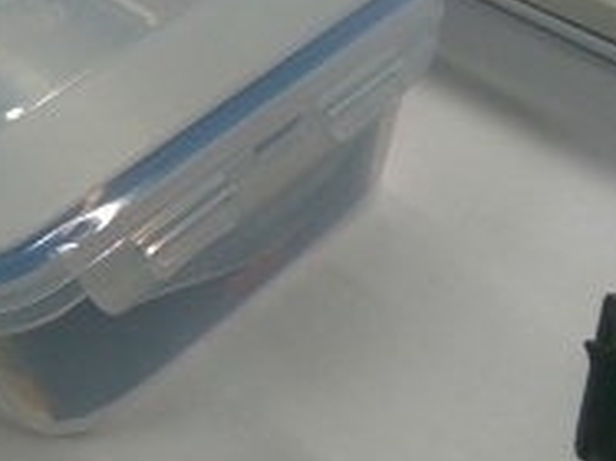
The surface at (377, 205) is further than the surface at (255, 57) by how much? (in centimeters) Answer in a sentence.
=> My estimate is 7.5 cm.
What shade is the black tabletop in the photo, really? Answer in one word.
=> White
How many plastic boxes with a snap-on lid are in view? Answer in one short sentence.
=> There is one plastic box with a snap-on lid.
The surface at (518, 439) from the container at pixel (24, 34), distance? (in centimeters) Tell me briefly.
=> approx 12.8 cm
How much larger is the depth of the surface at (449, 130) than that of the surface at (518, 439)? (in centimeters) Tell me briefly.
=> 5.6 cm.
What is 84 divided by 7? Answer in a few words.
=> It is 12.
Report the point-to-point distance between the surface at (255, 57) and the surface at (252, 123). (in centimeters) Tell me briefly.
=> Roughly 1.4 cm.
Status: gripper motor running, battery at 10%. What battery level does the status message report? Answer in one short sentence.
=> The battery level is 10%.
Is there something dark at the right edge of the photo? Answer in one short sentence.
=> Yes, a dark object is partly visible at the right edge.
